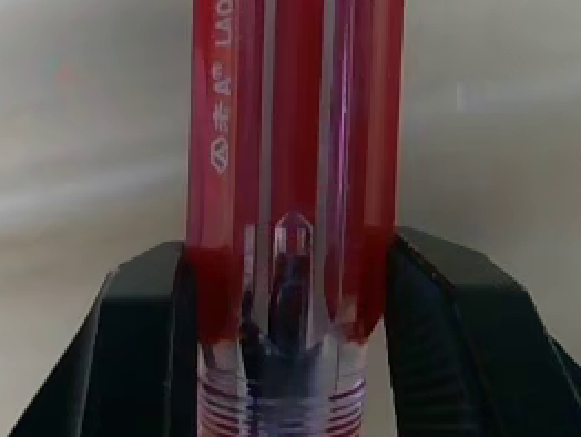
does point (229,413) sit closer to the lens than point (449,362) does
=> no
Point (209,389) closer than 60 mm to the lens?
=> no
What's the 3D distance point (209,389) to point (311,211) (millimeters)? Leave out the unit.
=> 24
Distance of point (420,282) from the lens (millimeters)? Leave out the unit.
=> 87
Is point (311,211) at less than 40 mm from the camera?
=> no
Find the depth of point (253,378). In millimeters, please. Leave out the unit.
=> 98
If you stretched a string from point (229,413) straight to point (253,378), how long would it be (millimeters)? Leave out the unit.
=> 5
